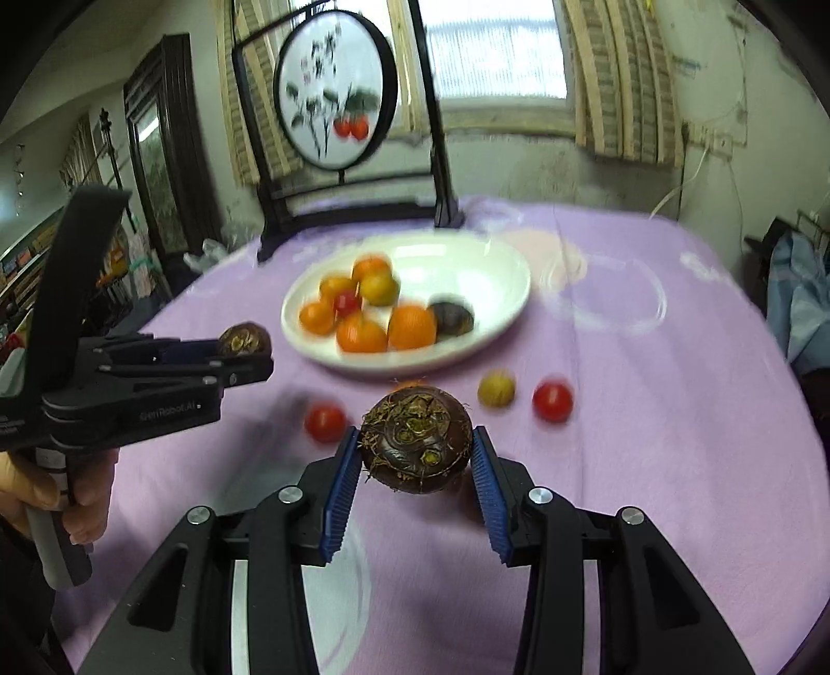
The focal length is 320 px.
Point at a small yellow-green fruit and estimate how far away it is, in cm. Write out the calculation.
Location: (496, 391)
Opposite edges: (496, 369), (496, 408)
Size in the image = 408 - 369 = 39 px
Physical size ~ 2.8 cm
Distance = focal length * physical size / size in the image = 320 * 2.8 / 39 = 23.0 cm
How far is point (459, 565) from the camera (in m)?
0.146
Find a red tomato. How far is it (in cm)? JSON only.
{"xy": [326, 422], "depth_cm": 21.1}
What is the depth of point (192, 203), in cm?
116.6
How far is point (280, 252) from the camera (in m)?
0.544
